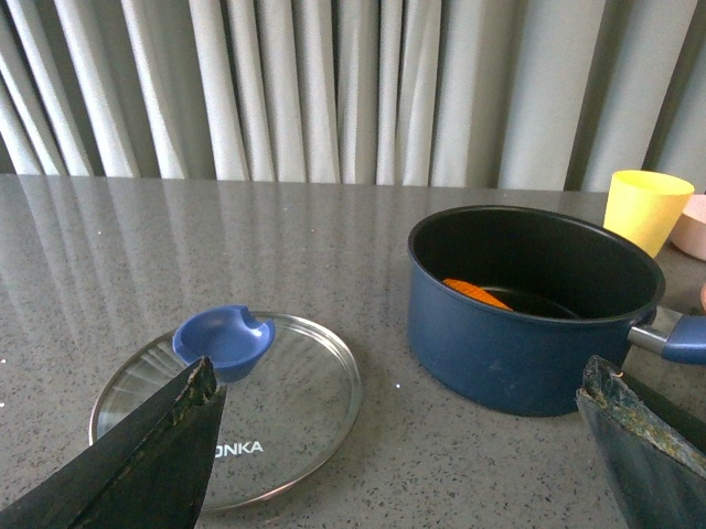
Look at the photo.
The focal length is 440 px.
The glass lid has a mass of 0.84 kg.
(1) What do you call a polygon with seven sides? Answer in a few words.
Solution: A heptagon
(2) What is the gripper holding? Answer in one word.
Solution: Nothing
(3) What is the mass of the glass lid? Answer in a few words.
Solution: 0.84 kg
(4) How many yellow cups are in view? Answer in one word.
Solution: One
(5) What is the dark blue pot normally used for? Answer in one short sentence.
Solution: It is used for cooking food on a stove.
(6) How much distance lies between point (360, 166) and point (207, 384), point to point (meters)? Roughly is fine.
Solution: 0.62
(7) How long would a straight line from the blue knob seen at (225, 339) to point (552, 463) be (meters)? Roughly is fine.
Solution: 0.21
